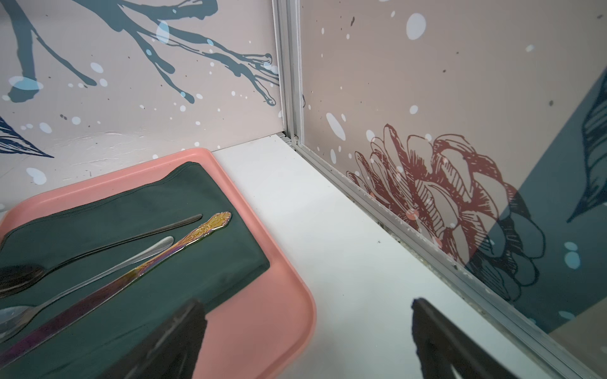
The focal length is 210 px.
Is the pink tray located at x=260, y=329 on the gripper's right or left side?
The pink tray located at x=260, y=329? left.
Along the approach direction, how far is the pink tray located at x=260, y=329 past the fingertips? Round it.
About 5 centimeters.
